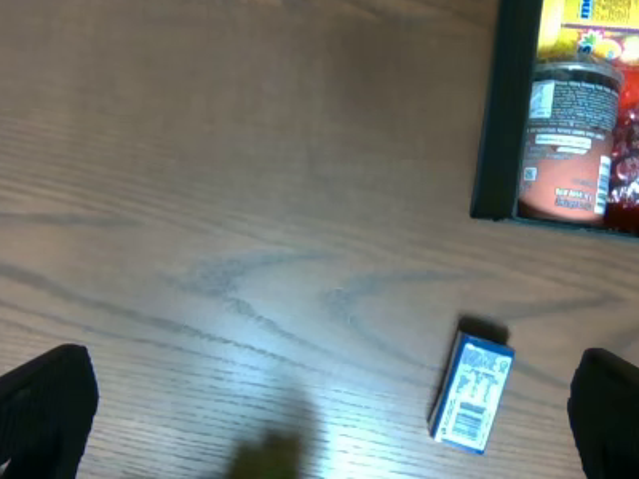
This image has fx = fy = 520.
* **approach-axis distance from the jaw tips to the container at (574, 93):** 24.3 centimetres
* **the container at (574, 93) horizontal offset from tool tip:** Right: 15.3 centimetres
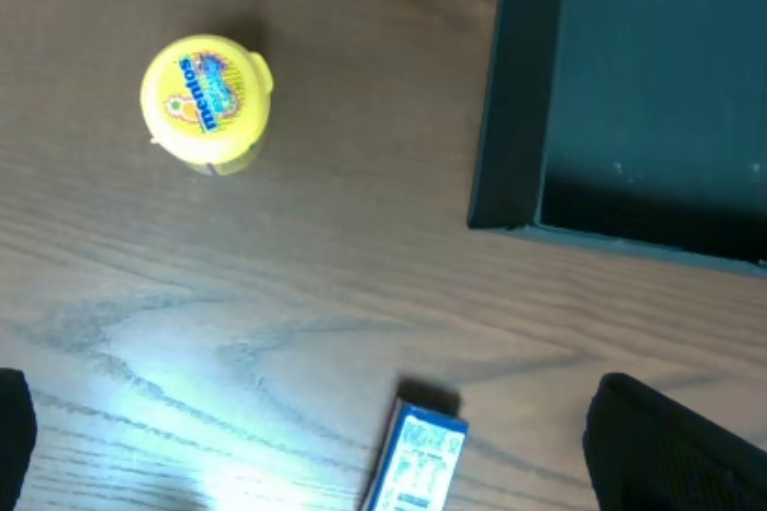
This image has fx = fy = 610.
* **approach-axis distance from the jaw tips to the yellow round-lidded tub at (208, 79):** 18.4 centimetres
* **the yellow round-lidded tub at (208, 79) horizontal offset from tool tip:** Left: 4.1 centimetres
